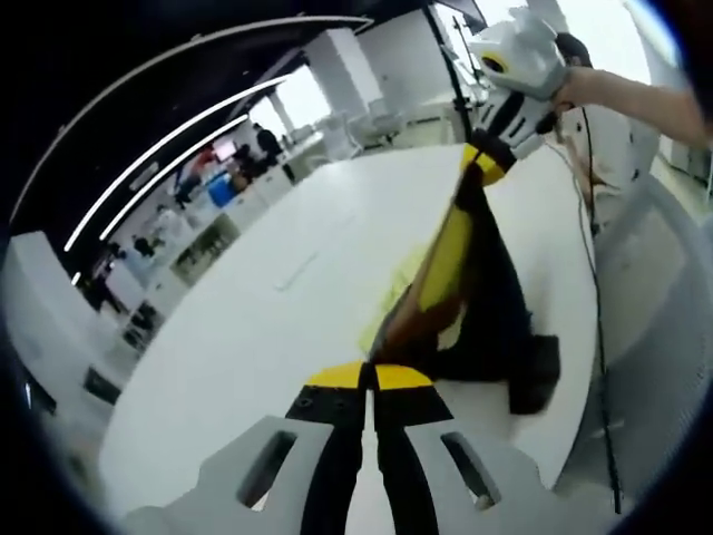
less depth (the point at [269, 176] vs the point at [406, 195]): the point at [406, 195]
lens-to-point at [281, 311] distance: 46.2 cm
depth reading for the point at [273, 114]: 590.9 cm
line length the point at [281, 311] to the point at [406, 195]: 41.7 cm
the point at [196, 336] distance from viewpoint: 53.5 cm
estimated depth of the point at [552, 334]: 21.2 cm
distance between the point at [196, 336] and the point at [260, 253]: 34.0 cm
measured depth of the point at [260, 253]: 72.3 cm
